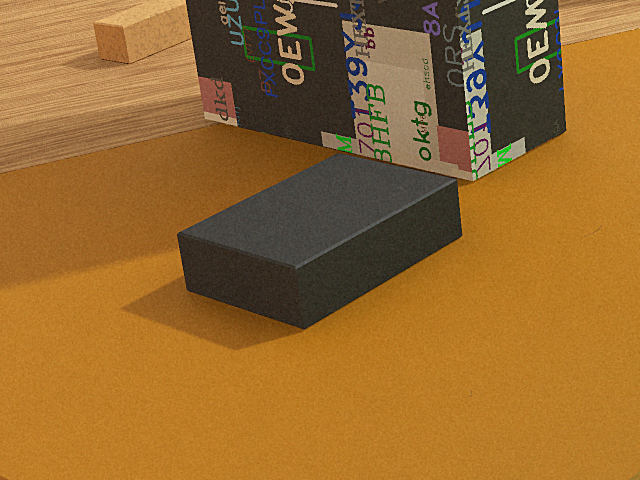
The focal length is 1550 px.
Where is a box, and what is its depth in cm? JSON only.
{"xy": [320, 238], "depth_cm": 53.0}
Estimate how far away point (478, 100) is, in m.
0.612
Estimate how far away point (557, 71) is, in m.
0.645
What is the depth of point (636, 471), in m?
0.421
